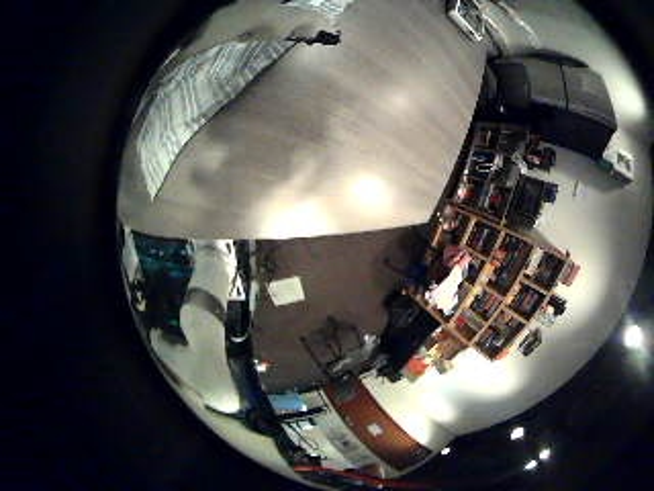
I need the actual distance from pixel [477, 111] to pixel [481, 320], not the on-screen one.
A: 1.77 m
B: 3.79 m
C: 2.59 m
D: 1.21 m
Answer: C: 2.59 m
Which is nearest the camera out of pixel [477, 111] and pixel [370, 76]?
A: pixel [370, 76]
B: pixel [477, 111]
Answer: A: pixel [370, 76]
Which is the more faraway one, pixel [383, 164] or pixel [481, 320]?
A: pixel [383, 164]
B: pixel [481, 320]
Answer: B: pixel [481, 320]
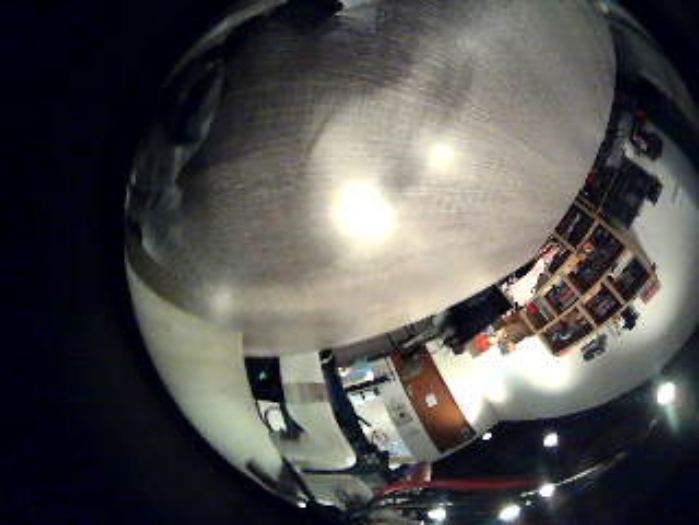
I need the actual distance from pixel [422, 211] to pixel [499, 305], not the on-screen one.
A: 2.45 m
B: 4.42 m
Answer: A: 2.45 m
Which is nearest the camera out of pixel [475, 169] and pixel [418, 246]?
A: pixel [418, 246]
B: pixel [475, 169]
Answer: B: pixel [475, 169]
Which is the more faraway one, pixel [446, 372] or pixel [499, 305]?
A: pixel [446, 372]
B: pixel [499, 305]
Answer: A: pixel [446, 372]
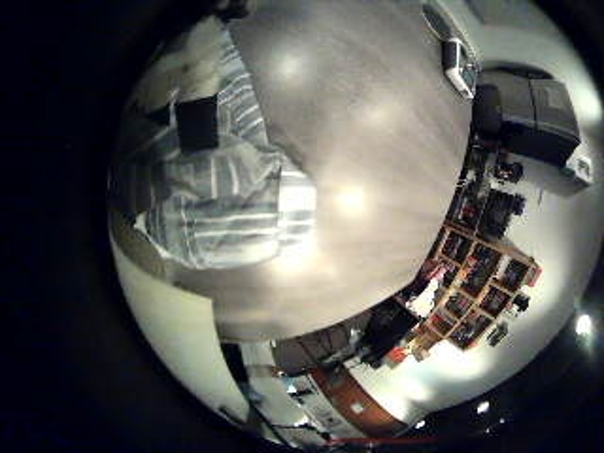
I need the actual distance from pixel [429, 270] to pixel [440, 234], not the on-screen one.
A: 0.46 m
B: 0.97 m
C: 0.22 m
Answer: B: 0.97 m
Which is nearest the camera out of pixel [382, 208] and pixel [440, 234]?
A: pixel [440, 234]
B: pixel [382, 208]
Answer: B: pixel [382, 208]
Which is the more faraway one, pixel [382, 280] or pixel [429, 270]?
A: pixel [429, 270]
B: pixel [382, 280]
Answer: A: pixel [429, 270]
